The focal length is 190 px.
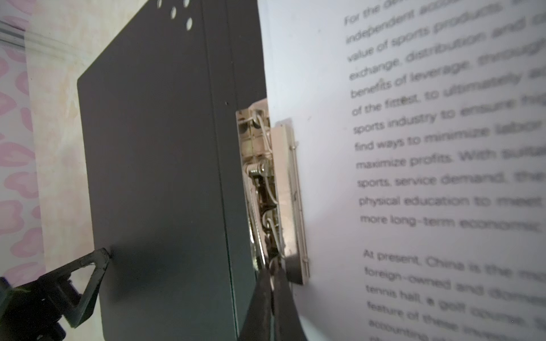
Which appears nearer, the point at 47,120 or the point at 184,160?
the point at 184,160

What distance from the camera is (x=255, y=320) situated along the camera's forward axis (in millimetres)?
63

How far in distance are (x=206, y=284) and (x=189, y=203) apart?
48 millimetres

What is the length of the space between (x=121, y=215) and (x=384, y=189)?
0.206m

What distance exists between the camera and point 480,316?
0.054m

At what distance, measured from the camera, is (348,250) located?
0.072 metres

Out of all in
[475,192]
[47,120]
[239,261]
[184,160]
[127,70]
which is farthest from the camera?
[47,120]

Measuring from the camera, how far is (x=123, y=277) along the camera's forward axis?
177 mm

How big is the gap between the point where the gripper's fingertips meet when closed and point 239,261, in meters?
0.018

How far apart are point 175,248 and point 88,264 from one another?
15.4cm

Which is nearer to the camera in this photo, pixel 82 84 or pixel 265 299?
pixel 265 299

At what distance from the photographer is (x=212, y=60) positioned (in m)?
0.107

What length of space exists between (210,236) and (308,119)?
8.3 centimetres

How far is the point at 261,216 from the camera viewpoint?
9.1cm

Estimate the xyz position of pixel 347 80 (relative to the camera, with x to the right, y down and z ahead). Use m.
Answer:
(0.028, -0.031, 0.070)

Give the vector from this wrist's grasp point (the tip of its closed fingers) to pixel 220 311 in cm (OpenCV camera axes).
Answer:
(-2.8, 2.6, 1.7)

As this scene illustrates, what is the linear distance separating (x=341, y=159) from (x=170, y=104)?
0.378 feet

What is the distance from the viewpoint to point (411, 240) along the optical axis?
0.062 metres

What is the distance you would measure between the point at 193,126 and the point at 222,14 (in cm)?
5.9

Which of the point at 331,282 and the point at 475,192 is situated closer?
the point at 475,192

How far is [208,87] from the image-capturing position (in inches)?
4.31

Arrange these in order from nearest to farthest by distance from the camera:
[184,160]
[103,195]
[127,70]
[184,160] → [127,70] → [103,195]

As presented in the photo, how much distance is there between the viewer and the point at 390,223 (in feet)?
0.213

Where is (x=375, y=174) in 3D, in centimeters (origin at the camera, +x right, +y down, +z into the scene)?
(3.7, 0.1, 6.8)

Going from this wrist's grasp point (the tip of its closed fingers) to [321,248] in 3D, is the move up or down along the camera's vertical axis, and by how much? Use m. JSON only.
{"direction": "up", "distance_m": 0.021}

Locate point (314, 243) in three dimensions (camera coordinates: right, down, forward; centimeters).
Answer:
(1.8, 2.8, 7.8)

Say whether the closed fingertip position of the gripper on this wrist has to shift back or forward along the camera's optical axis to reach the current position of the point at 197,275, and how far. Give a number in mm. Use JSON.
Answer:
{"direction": "forward", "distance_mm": 27}
